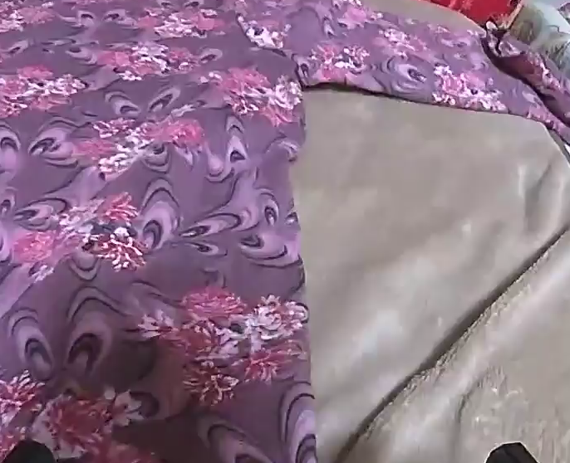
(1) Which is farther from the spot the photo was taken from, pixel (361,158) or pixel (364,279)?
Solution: pixel (361,158)
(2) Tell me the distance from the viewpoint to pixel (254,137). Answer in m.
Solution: 0.285 metres
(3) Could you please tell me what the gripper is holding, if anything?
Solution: Nothing that can be seen
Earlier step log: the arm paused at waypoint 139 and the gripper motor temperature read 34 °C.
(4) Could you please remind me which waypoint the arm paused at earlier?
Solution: Waypoint 139
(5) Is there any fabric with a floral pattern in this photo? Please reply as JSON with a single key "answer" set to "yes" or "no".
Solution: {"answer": "yes"}
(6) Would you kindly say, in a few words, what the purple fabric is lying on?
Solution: A plain beige, fuzzy blanket
